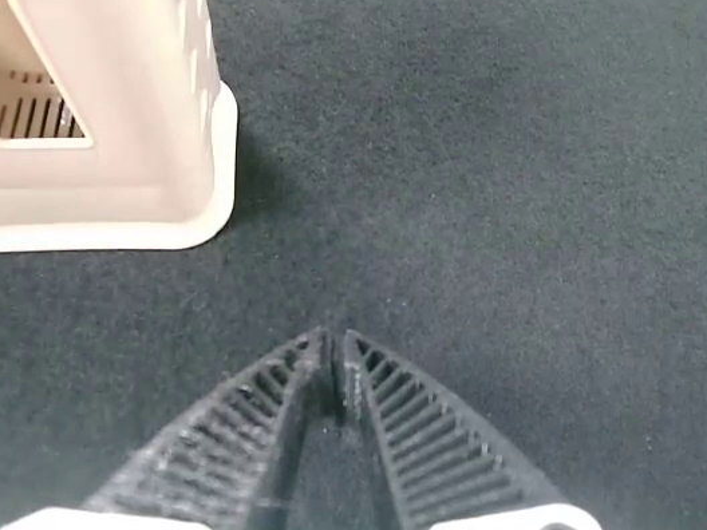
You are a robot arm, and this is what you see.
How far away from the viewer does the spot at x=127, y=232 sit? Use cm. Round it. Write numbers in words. nineteen centimetres
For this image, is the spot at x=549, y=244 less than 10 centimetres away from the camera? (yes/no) no
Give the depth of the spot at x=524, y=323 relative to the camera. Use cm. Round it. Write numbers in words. nineteen centimetres
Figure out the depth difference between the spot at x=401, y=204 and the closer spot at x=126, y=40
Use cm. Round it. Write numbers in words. nine centimetres
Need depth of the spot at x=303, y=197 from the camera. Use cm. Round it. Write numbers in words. twenty-one centimetres
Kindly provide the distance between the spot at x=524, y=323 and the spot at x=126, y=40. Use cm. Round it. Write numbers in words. fourteen centimetres
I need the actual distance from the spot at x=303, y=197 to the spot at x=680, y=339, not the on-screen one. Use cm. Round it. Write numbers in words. thirteen centimetres
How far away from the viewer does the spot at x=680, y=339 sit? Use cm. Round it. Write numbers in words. twenty centimetres
